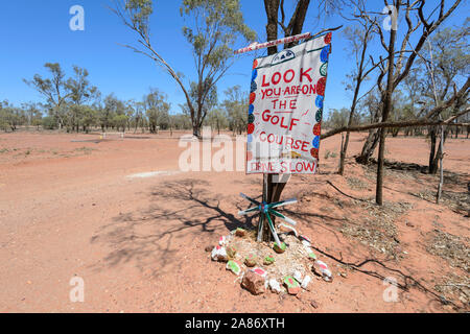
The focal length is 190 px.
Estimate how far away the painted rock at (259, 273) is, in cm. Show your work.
Endpoints: (250, 269), (266, 276)
Real size ~ 20.1 cm
Size in the image = sqrt((266 - 250)**2 + (276 - 269)**2) = 17 px
Distance from the camera = focal length * real size / size in the image = 190 * 20.1 / 17 = 224.6 cm
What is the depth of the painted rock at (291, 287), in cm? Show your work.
Endpoints: (291, 276), (291, 294)
Real size ~ 20.1 cm
Size in the image = 294 - 276 = 18 px
Distance from the camera = focal length * real size / size in the image = 190 * 20.1 / 18 = 212.2 cm
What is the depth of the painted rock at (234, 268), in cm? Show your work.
Endpoints: (226, 262), (241, 272)
Real size ~ 21.1 cm
Size in the image = sqrt((241 - 226)**2 + (272 - 262)**2) = 18 px
Distance from the camera = focal length * real size / size in the image = 190 * 21.1 / 18 = 222.7 cm
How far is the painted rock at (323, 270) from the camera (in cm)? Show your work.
Endpoints: (312, 263), (332, 278)
Real size ~ 30.0 cm
Size in the image = sqrt((332 - 312)**2 + (278 - 263)**2) = 25 px
Distance from the camera = focal length * real size / size in the image = 190 * 30.0 / 25 = 228.0 cm
